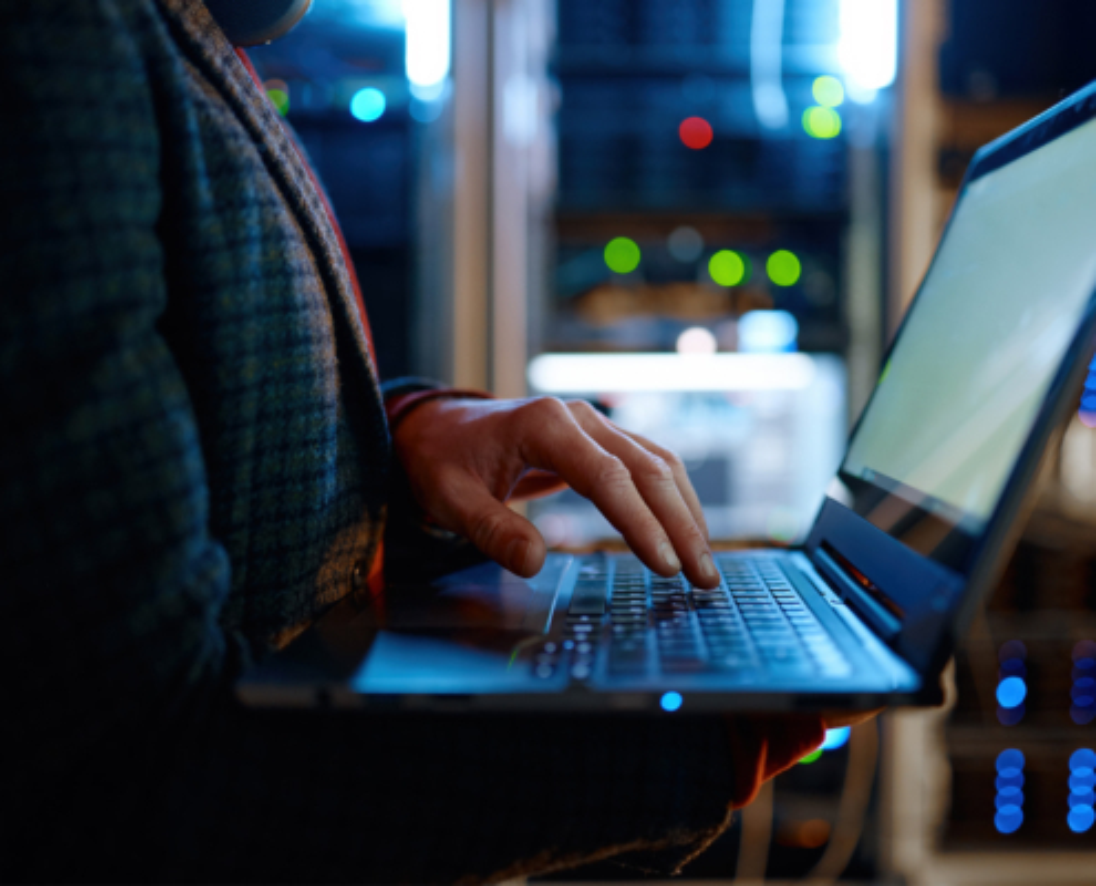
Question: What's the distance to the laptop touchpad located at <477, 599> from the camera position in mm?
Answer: 422 millimetres from the camera.

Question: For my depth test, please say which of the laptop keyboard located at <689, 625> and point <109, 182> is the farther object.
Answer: That would be the laptop keyboard located at <689, 625>.

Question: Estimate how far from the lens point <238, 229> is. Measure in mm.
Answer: I'd say 336 millimetres.

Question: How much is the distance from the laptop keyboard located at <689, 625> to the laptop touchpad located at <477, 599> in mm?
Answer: approx 100 millimetres

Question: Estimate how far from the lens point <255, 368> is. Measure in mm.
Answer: About 340 millimetres.

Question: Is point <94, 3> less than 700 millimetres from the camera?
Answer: yes

